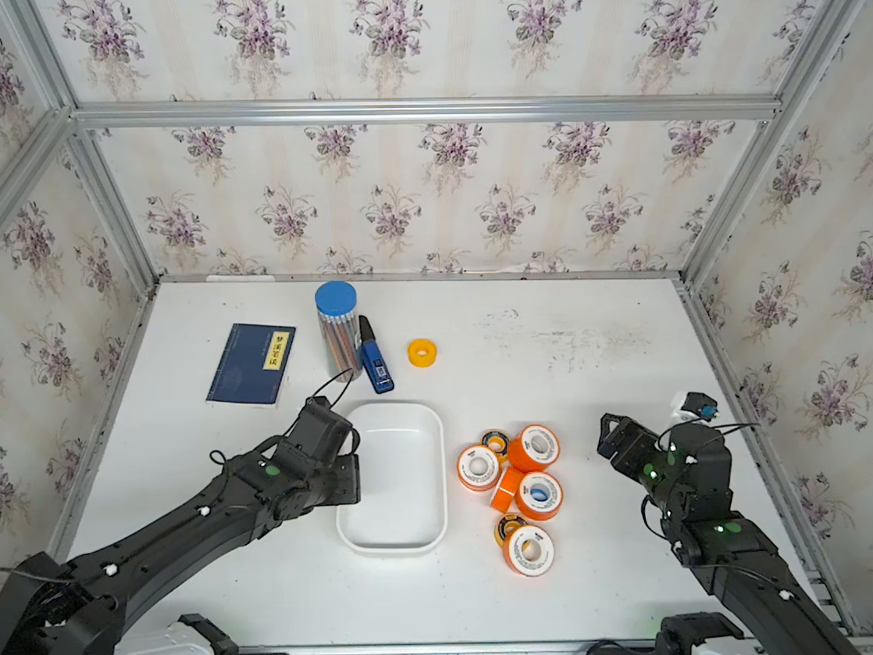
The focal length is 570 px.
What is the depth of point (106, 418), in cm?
106.6
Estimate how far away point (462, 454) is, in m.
0.931
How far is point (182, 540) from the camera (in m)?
0.502
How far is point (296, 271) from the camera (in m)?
1.255
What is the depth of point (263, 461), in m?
0.626
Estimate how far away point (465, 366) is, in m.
1.080
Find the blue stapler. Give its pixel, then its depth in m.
(378, 372), 1.030 m
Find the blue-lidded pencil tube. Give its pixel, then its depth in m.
(337, 301), 0.936 m
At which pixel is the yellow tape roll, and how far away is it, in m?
(422, 353), 1.100 m
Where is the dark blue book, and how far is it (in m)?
(255, 357), 1.087 m
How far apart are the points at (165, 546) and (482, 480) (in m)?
0.538
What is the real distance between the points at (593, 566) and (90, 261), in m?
1.013
